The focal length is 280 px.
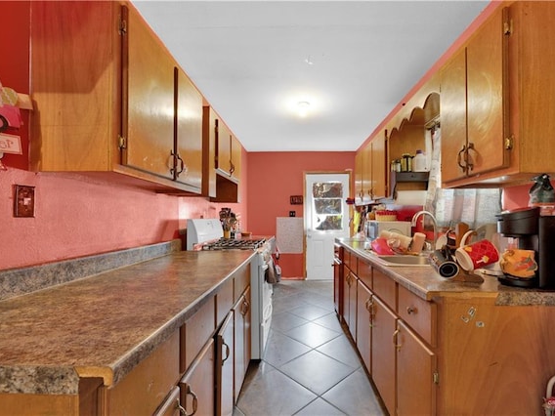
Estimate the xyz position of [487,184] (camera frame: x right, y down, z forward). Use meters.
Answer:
(1.10, -0.13, 1.41)

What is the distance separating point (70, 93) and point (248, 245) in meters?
1.70

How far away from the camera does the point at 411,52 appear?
6.65ft

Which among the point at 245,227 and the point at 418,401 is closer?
the point at 418,401

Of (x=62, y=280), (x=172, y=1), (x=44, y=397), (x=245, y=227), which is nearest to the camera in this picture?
(x=44, y=397)

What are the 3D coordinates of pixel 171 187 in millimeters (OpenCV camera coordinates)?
(-612, -122, 1661)

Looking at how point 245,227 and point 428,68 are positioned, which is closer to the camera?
point 428,68

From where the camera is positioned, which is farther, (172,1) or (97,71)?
(172,1)

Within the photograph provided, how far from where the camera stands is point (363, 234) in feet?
11.1

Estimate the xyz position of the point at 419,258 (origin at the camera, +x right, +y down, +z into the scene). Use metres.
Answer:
(1.07, 0.38, 2.04)

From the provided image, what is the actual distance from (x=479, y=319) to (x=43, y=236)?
5.56 feet

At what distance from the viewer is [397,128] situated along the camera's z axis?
250cm

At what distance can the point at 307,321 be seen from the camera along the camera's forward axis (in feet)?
10.2

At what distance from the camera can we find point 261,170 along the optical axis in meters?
5.29

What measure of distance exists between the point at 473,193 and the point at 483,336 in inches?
41.8

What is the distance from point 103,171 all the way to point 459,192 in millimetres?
2092

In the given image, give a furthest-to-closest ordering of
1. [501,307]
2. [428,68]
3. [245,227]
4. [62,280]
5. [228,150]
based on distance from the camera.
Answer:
[245,227] → [228,150] → [428,68] → [62,280] → [501,307]

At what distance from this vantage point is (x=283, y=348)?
250cm

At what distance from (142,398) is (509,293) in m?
1.24

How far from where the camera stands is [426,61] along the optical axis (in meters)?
2.13

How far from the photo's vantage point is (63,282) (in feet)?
3.89

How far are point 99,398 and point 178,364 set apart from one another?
321mm

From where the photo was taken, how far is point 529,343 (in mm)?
987
